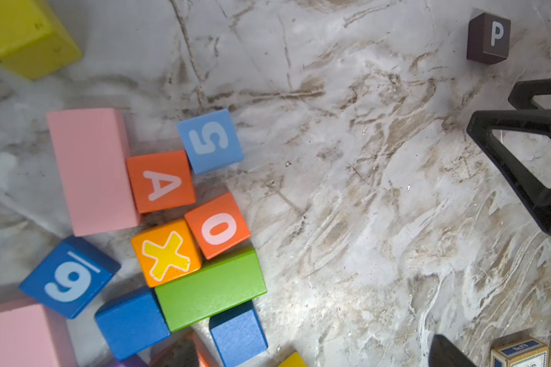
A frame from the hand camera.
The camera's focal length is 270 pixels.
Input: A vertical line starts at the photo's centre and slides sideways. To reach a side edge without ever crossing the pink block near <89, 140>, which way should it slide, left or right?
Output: right
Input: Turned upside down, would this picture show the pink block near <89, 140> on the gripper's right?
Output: yes
